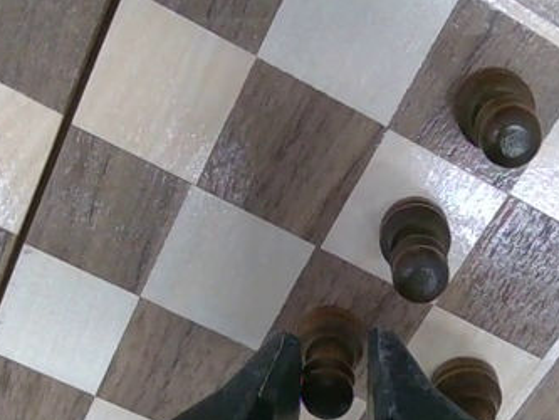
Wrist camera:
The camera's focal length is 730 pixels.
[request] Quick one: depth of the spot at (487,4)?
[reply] 14.0 cm.
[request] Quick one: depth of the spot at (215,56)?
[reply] 15.0 cm.
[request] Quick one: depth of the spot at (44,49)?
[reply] 15.4 cm.
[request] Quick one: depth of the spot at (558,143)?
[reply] 14.7 cm.
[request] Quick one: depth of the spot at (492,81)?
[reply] 13.7 cm.
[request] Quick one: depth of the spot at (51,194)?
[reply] 16.5 cm.
